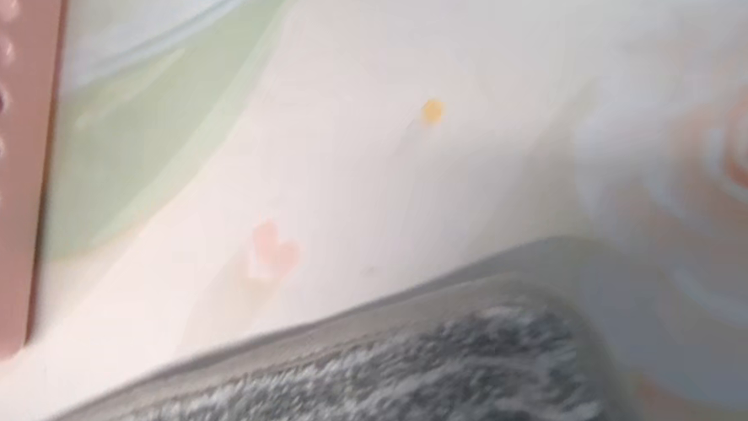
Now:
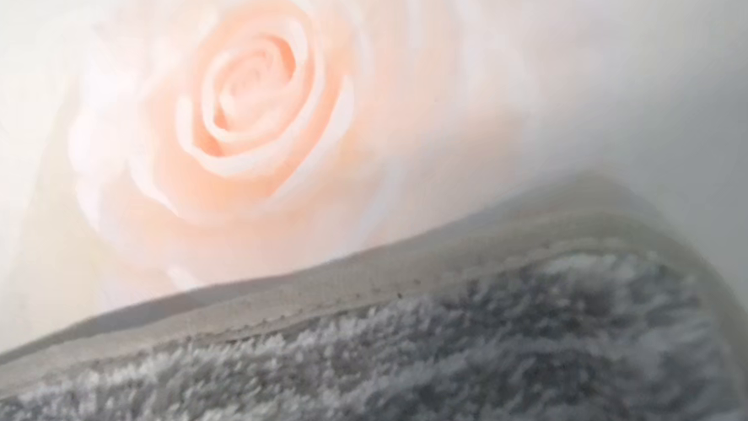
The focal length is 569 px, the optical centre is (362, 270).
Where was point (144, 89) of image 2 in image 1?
[670, 110]
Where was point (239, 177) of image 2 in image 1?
out of view
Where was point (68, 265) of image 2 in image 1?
[554, 243]
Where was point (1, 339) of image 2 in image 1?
[460, 292]
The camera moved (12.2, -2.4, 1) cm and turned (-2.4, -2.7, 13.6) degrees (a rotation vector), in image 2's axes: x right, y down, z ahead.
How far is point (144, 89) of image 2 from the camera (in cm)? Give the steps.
Same point in image 1: (670, 110)
Lens distortion: small, but non-square pixels can throw off triangulation
Estimated depth ≈ 12.8 cm
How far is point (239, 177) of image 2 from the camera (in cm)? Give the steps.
Same point in image 1: out of view, so can't triangulate
Estimated depth ≈ 11.9 cm
